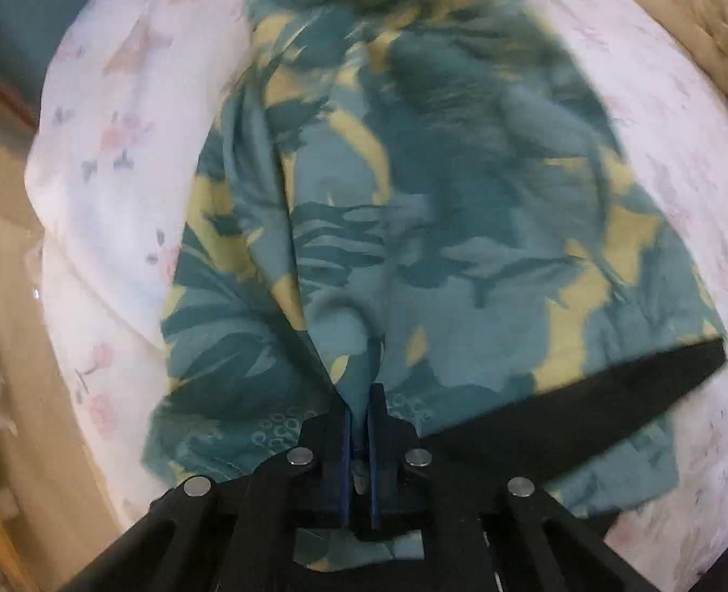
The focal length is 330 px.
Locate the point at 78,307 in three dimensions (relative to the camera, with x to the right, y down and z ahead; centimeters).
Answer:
(-13.9, 0.4, 11.7)

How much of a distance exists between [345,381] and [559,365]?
9.1 cm

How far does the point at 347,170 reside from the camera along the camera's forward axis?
101 mm

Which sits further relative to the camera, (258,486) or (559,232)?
(559,232)

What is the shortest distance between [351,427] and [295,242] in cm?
5.8

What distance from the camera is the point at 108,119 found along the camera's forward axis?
136mm

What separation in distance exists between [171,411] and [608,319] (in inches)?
7.81

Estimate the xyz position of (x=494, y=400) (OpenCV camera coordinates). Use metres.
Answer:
(0.051, 0.040, 0.117)

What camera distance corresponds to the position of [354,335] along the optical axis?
9.9cm

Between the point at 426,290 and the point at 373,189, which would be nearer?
the point at 373,189

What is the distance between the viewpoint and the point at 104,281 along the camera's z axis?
0.401 ft

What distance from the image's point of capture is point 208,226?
12.2cm

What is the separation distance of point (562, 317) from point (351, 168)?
10.4 cm

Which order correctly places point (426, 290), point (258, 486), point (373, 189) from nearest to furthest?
point (258, 486), point (373, 189), point (426, 290)

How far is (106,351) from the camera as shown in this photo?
116 millimetres

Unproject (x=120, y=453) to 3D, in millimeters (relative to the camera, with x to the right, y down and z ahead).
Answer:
(-109, 70, 107)

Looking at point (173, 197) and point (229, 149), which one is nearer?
point (229, 149)

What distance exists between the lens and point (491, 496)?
0.203 feet

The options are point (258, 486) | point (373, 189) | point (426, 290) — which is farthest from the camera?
point (426, 290)

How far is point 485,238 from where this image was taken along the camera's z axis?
5.01 inches

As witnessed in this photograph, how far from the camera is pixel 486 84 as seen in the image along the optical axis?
128 millimetres

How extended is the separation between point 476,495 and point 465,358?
0.064 metres
